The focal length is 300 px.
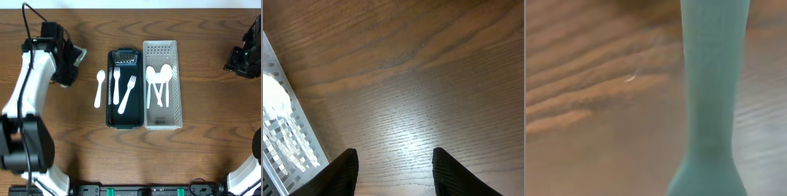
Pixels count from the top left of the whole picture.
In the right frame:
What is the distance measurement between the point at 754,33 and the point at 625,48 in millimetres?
81

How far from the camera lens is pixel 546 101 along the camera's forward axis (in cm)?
22.5

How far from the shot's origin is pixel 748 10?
0.165 metres

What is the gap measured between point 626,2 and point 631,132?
0.085 metres

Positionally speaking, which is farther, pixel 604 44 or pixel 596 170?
pixel 596 170

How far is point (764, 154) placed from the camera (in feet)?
0.635

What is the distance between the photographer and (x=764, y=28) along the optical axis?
0.174 m

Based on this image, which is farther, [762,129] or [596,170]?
[596,170]

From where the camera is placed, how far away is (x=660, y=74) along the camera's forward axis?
19.8cm

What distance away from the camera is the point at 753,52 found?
17.9 cm

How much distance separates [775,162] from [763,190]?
23 mm

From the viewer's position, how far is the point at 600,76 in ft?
0.685

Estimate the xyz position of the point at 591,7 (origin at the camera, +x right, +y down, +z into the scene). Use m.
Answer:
(-0.039, -0.055, 0.198)

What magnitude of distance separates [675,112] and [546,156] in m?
0.107

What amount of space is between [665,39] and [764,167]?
0.351 ft

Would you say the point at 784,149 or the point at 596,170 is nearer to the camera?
the point at 784,149

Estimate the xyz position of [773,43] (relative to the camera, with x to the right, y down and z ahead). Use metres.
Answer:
(0.070, -0.033, 0.174)

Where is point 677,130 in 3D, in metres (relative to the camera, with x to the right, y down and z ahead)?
(0.015, 0.022, 0.205)

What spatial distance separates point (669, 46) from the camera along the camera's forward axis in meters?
0.192

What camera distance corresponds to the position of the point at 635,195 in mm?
228

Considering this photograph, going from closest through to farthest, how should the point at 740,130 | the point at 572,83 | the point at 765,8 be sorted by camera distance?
1. the point at 765,8
2. the point at 740,130
3. the point at 572,83

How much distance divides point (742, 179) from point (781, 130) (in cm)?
4.4

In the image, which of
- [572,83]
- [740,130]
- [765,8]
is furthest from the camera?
[572,83]
